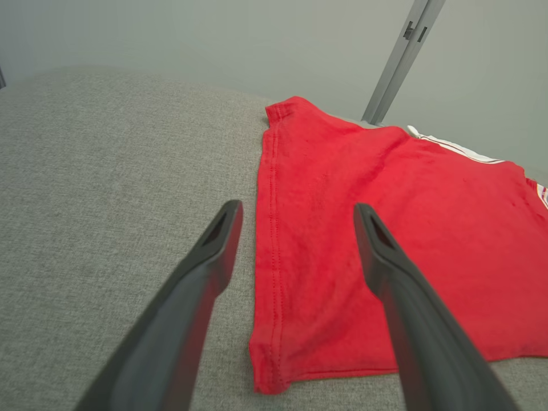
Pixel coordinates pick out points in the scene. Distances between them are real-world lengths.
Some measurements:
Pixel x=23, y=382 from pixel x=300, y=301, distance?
14.8 centimetres
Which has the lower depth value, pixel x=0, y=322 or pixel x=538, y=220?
Pixel x=0, y=322
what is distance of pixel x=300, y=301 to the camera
18.2 centimetres
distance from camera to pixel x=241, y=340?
16.7 centimetres
